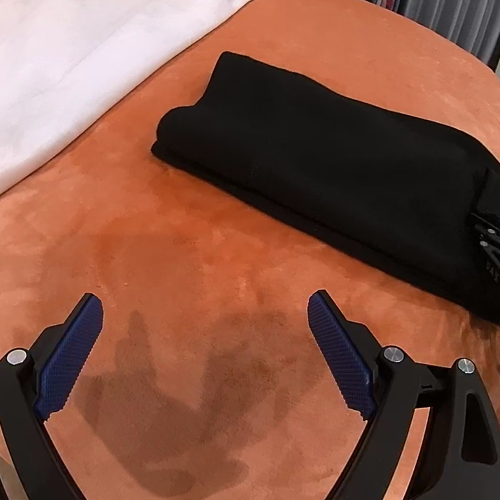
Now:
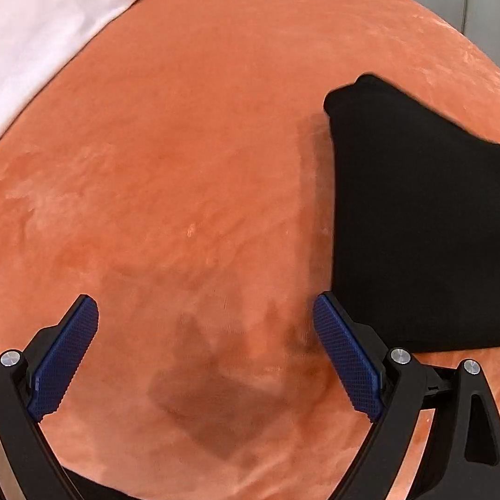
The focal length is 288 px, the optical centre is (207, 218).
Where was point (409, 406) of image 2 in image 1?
on the gripper
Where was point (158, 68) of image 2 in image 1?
[352, 88]
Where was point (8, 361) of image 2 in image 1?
on the gripper
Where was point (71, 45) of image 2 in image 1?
[217, 9]
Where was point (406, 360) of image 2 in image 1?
on the gripper
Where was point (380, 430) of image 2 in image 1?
on the gripper
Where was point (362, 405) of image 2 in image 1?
on the gripper
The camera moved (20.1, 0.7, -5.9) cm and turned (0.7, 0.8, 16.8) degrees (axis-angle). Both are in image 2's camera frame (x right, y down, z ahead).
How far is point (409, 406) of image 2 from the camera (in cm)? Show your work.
In image 1: it moves with the camera, so can't triangulate
Depth by eye ≈ 4.5 cm
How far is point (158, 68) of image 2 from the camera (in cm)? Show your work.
In image 1: (352, 88)
Lens distortion: too large to triangulate
Depth by eye ≈ 37.8 cm
